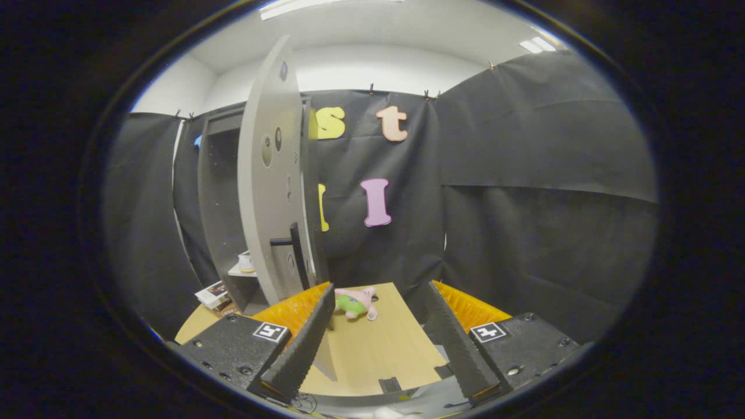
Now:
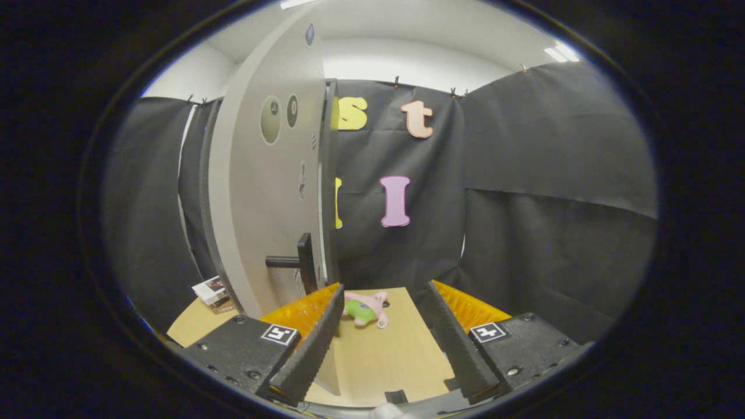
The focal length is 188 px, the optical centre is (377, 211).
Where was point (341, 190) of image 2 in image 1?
[325, 195]
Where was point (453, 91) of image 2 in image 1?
[426, 93]
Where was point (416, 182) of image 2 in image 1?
[394, 183]
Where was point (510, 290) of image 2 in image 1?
[494, 279]
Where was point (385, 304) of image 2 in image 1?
[374, 298]
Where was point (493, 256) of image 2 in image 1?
[474, 248]
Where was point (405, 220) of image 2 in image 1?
[387, 219]
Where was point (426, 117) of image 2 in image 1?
[400, 121]
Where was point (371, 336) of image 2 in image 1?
[362, 328]
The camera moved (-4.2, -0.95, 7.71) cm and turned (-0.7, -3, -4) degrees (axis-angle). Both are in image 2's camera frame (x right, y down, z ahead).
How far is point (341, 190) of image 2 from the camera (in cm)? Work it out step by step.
Match in image 1: (325, 195)
Lens distortion: small
Corrected for the turn = (325, 195) rotated by (0.7, 3, 4) degrees = (337, 190)
Disparity in x = 337 - 341 = -4 px, too small to triangulate
Estimated depth ≈ 101.1 cm
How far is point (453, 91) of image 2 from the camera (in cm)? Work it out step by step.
Match in image 1: (426, 93)
Lens distortion: too large to triangulate
Estimated depth ≈ 87.8 cm
